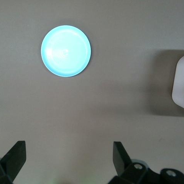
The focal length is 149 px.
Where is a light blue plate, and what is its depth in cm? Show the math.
Position in the image: (65, 51)
Edges: (66, 25), (66, 76)
Span in the image = 76 − 25 = 51 px
Real span ≈ 18.6 cm
Distance = focal length × real span / span in the image = 149 × 18.6 / 51 = 54.3 cm
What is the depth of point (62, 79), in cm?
58.6
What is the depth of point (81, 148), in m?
0.637
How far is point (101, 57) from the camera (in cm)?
56.6
